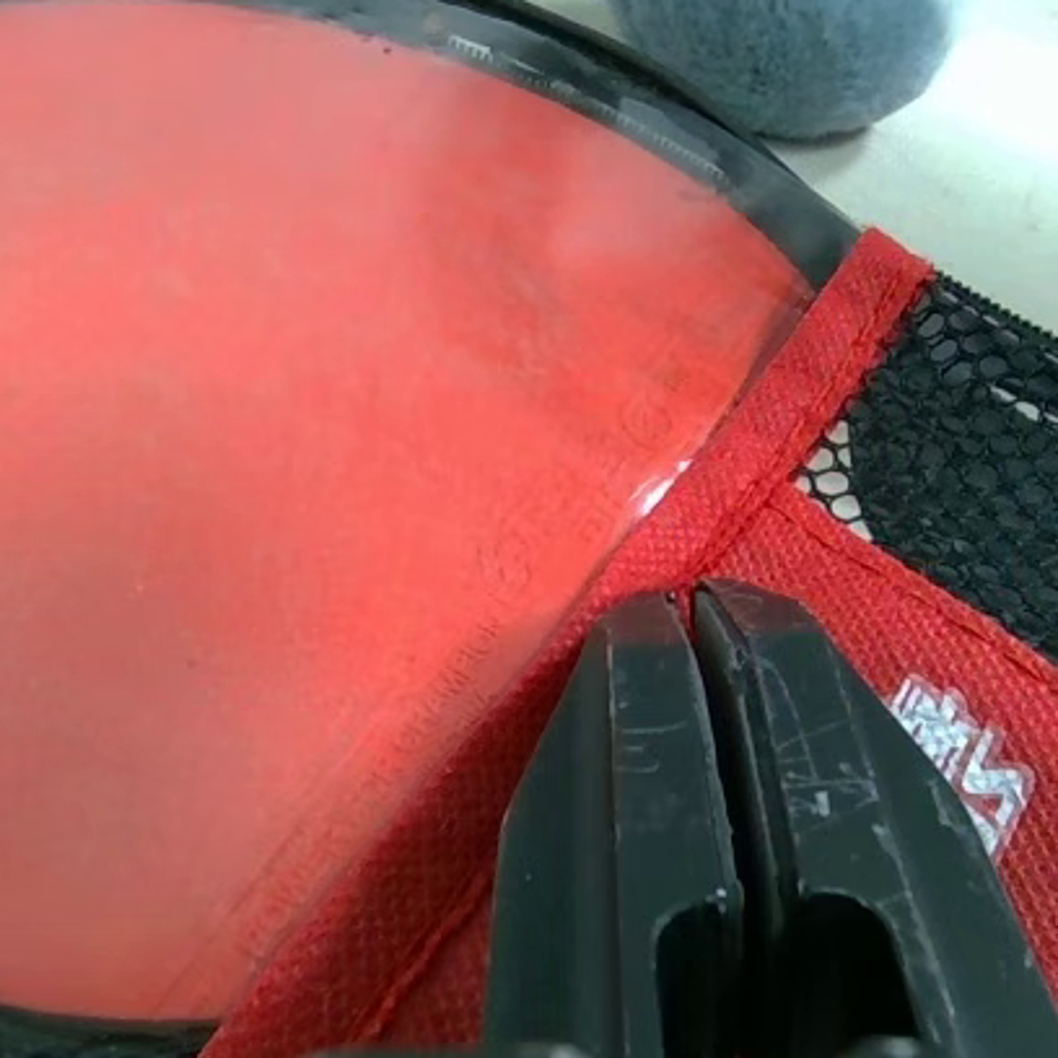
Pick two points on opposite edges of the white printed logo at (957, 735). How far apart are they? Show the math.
Real span ~ 1.7 cm
Edges: (918, 678), (1016, 821)
Span in the image = sqrt((1016 - 918)**2 + (821 - 678)**2) = 173 px
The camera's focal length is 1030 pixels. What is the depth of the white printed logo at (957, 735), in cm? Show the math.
Distance from the camera = focal length * real span / span in the image = 1030 * 1.7 / 173 = 10.1 cm
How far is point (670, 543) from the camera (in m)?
0.12
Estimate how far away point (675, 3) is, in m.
0.20
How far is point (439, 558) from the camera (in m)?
0.11
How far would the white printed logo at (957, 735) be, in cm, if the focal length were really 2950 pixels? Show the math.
Distance from the camera = focal length * real span / span in the image = 2950 * 1.7 / 173 = 29.0 cm
